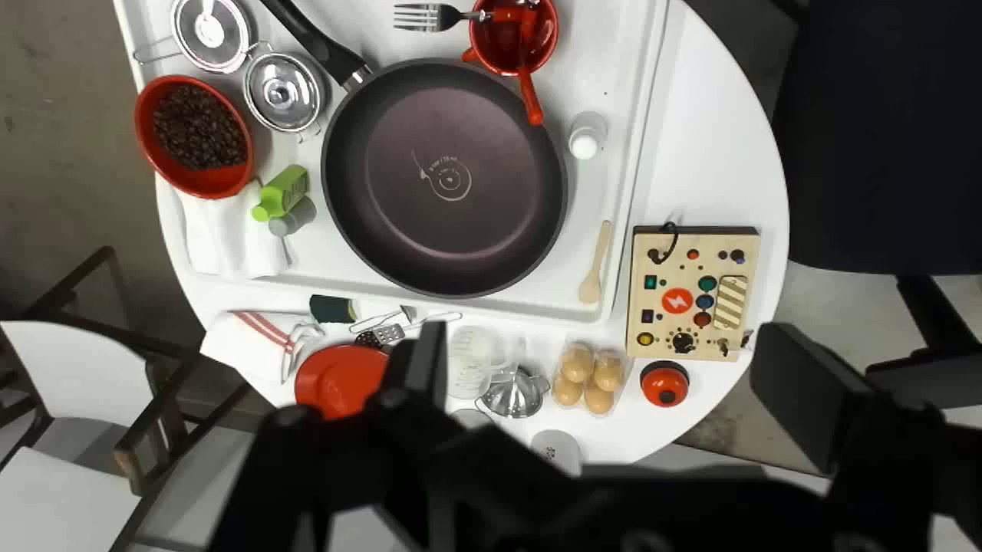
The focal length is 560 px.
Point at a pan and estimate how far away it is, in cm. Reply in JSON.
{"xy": [445, 173], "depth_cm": 74.0}
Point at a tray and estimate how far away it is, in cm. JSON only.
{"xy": [594, 77], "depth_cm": 64.7}
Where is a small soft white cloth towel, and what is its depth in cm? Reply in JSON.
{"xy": [236, 251], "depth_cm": 84.6}
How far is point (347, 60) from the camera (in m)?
0.64
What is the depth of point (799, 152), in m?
0.83
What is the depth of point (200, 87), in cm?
69.0
